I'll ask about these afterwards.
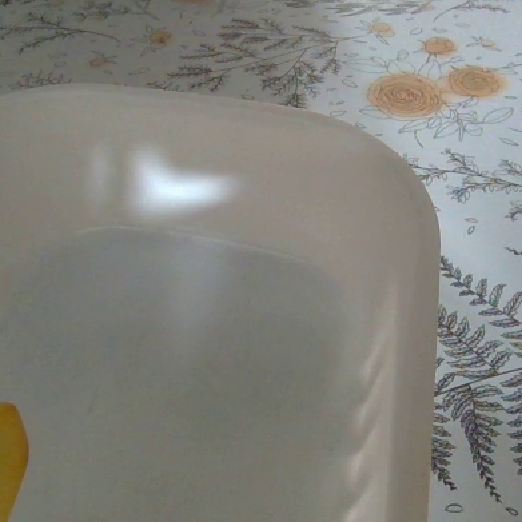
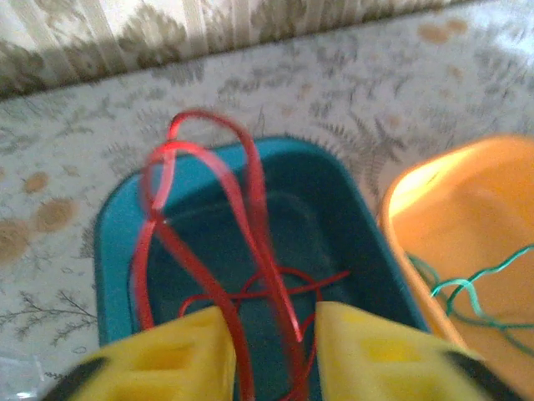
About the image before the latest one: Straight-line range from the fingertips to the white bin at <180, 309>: 0.106 m.
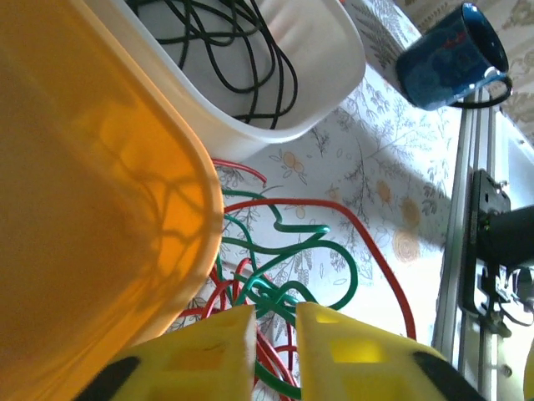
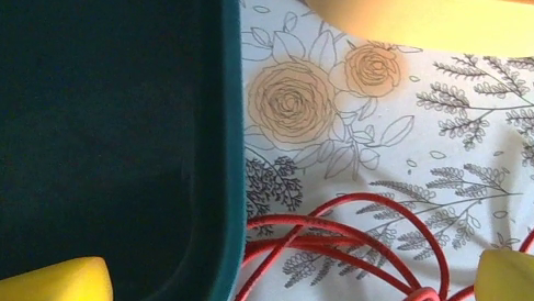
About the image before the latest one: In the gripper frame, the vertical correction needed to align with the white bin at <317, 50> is 0.067 m up.
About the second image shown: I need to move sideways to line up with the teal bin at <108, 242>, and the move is 0.098 m left.
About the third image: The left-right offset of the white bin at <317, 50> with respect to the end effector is 0.035 m right.
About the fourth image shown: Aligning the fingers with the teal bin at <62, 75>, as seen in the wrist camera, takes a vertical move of 0.010 m up.
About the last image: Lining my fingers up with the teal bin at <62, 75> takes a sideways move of 0.097 m left.
